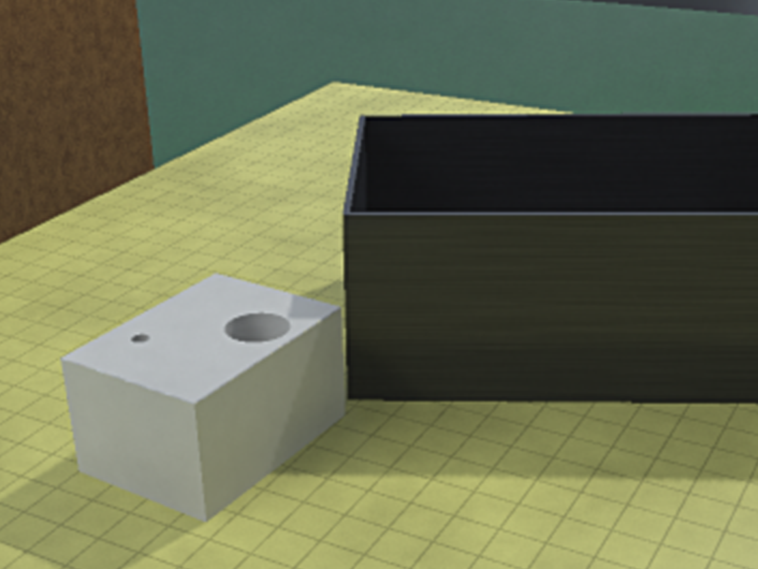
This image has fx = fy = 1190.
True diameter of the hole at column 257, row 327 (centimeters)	3.0
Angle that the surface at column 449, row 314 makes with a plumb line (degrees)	0
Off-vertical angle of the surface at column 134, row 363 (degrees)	90
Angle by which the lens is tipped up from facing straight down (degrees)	66
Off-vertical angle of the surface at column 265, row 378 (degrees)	0
